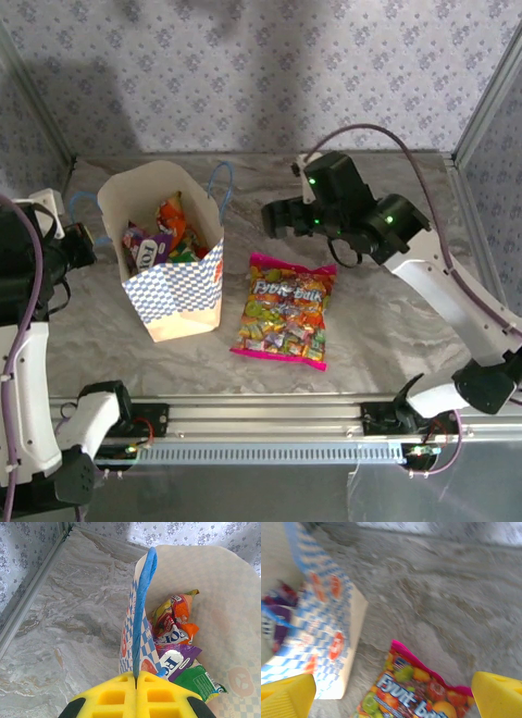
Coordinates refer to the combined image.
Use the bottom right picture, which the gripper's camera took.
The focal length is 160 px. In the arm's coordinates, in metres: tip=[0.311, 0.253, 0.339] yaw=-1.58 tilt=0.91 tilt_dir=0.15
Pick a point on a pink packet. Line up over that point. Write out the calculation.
Pink packet: pixel (412, 693)
Spot straight below the gripper: (418, 691)
Offset right in the picture ≈ -0.014 m
Offset up in the picture ≈ -0.003 m
Picture right, in the arm's axes = (cos(yaw), sin(yaw)) = (cos(-1.58), sin(-1.58)) = (-0.009, -1.000)
Picture up, in the arm's axes = (-sin(yaw), cos(yaw)) = (1.000, -0.009)
Move = offset right × picture right + offset up × picture up = -0.014 × (-0.009, -1.000) + (-0.003) × (1.000, -0.009) = (-0.003, 0.014) m
New position = tip + move = (0.311, 0.253) + (-0.003, 0.014) = (0.308, 0.267) m
Distance to move = √((-0.003)² + 0.014²) = 0.014 m
Lined up before moving (within 0.02 m)? 0.014 < 0.02, so yes
